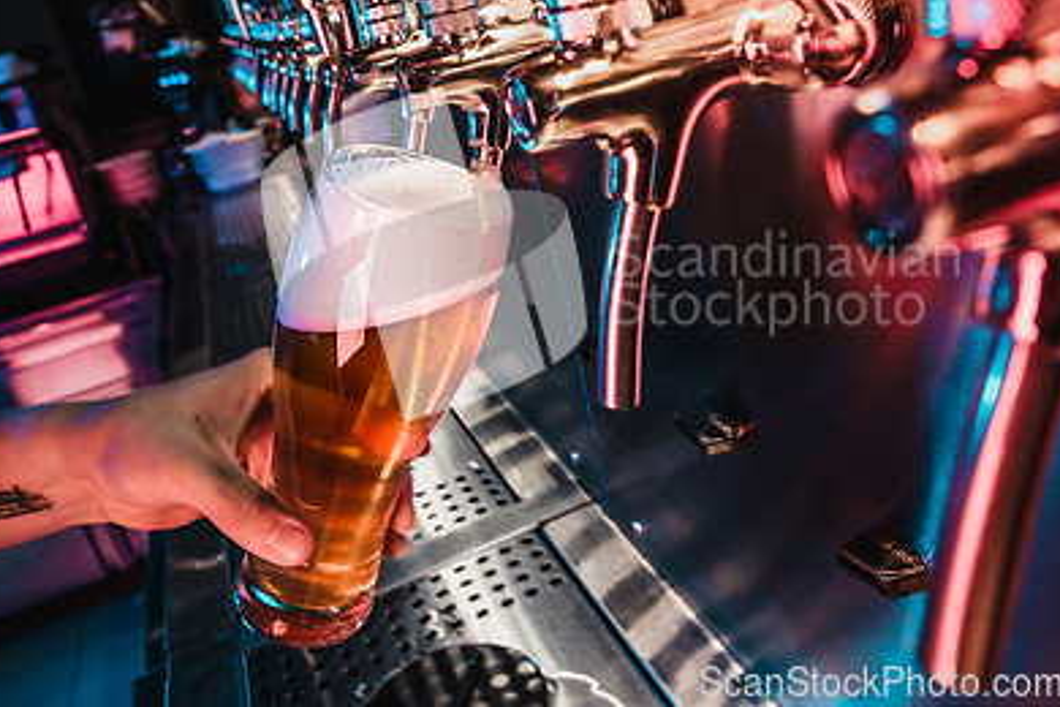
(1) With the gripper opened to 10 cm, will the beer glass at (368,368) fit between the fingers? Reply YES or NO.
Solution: YES
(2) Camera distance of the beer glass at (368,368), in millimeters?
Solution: 421
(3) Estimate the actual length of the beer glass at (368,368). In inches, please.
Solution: 8.2
